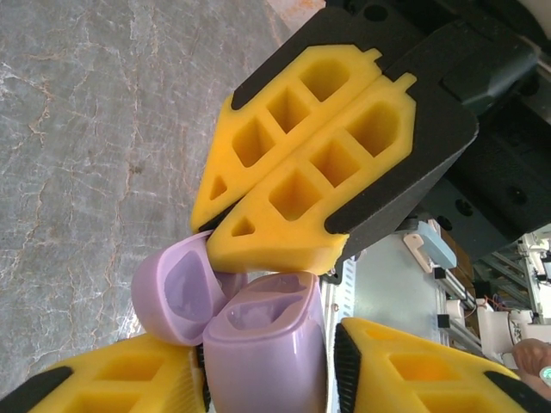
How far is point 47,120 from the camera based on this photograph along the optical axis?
234 mm

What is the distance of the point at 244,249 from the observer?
0.082m

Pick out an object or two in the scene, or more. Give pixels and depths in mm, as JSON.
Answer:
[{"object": "lilac charging case", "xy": [259, 340], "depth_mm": 60}]

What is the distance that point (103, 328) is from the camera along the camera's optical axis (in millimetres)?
233

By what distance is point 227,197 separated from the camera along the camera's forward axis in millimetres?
87

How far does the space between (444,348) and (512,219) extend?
0.057 meters

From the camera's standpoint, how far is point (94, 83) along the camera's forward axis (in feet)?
0.871

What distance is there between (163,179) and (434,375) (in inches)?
10.57

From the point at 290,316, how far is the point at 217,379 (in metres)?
0.018

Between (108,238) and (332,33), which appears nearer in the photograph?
(332,33)

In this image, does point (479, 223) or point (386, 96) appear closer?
point (386, 96)

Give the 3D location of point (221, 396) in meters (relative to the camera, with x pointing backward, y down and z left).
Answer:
(-0.061, 0.034, 0.009)

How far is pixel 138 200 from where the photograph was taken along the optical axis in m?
0.273

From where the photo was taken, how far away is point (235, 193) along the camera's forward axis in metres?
0.086

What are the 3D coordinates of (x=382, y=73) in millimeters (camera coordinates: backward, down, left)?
(-79, -32, -26)

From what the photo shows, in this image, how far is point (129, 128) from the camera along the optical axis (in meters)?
0.281

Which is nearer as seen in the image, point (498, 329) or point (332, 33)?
point (332, 33)

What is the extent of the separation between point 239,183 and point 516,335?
1.118 metres
